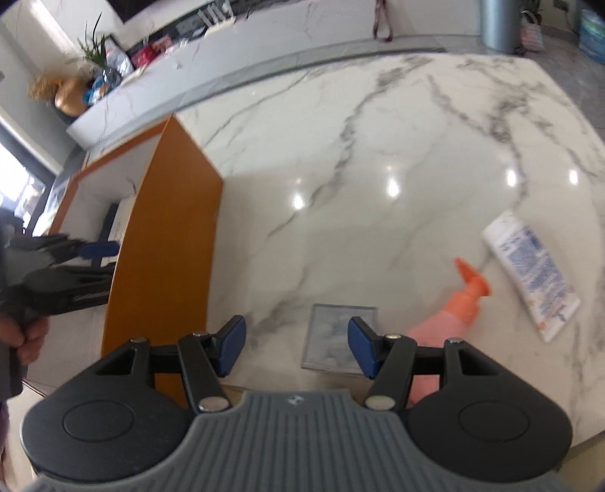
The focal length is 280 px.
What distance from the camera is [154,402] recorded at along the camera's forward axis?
0.052 metres

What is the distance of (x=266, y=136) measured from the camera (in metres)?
0.367

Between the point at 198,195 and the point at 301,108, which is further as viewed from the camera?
the point at 301,108

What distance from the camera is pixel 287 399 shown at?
0.057 m

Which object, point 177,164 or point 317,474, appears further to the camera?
point 177,164

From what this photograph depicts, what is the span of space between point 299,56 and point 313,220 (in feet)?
4.823

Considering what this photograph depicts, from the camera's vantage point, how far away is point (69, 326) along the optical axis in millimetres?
274

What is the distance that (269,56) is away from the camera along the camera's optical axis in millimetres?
1345

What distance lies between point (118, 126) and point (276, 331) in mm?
2308

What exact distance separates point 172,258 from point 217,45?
1.624m

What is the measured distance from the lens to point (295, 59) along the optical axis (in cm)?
129.2

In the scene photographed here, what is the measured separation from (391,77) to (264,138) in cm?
22.1

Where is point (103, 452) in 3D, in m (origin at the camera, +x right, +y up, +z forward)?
(-0.038, -0.038, 0.034)

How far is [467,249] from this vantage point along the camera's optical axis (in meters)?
0.217

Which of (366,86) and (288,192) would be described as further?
(366,86)

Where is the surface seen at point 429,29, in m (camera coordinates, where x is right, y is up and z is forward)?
(0.732, 1.251, 1.076)

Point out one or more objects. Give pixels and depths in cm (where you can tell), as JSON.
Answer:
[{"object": "orange cap", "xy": [454, 306], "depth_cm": 17.5}, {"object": "clear plastic case", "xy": [336, 337]}, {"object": "orange box", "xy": [166, 235], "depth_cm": 23.0}, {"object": "grey bin", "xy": [499, 22]}, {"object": "white tube", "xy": [529, 273], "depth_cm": 17.0}]

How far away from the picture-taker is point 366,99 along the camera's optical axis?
13.54 inches
